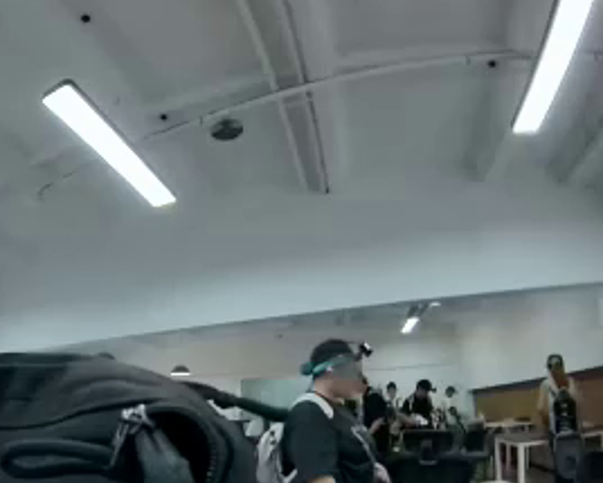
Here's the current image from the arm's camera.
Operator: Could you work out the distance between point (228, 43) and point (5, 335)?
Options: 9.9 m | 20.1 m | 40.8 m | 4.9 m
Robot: 4.9 m
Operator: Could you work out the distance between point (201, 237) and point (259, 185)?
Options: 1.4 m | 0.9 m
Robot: 0.9 m
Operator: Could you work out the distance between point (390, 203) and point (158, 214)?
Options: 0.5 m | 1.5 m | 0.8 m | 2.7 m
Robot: 2.7 m
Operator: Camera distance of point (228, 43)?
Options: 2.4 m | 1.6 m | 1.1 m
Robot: 2.4 m
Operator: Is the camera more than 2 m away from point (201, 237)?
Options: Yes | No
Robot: Yes
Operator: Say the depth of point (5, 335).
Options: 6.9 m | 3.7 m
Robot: 3.7 m
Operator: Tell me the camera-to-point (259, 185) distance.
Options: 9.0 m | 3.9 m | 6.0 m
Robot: 3.9 m
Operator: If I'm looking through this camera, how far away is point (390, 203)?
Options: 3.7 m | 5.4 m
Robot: 3.7 m
